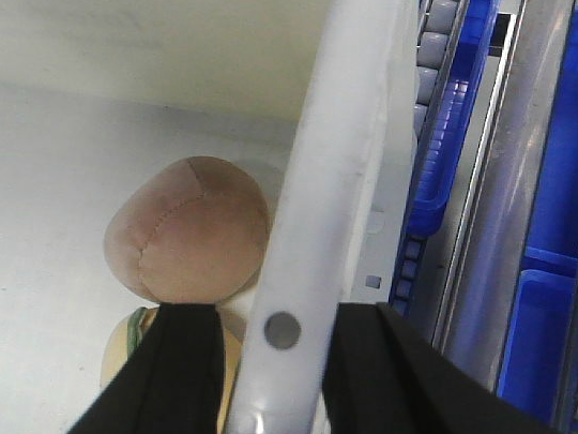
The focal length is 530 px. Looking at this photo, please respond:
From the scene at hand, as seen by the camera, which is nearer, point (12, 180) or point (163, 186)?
point (163, 186)

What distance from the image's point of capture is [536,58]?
400 millimetres

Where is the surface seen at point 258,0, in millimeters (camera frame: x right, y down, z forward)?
(-13, -89, 214)

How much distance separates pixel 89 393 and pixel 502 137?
0.33m

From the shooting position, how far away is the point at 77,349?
33.6 cm

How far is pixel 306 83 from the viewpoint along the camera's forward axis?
0.29m

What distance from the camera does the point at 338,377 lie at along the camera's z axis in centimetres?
9.7

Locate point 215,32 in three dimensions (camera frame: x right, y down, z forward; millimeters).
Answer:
(-36, -90, 254)

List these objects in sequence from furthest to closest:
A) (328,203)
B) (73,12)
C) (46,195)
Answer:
(46,195)
(73,12)
(328,203)

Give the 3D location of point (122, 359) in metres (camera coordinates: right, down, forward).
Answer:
(-0.086, 0.074, 0.274)

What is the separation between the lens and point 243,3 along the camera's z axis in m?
0.22

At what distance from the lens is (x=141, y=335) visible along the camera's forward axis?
270mm

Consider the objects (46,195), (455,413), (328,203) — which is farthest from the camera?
(46,195)

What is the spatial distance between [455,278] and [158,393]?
30.0cm

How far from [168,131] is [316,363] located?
0.30 meters

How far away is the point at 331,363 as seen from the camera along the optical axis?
0.336 feet

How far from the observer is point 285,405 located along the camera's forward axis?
91mm

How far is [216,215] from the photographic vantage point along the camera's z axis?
10.67 inches

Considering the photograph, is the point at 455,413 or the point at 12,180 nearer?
the point at 455,413

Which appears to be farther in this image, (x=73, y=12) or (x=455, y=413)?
(x=73, y=12)

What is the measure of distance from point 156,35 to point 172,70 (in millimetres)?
37

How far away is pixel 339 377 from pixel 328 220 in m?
0.03

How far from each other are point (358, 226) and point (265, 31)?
0.525ft
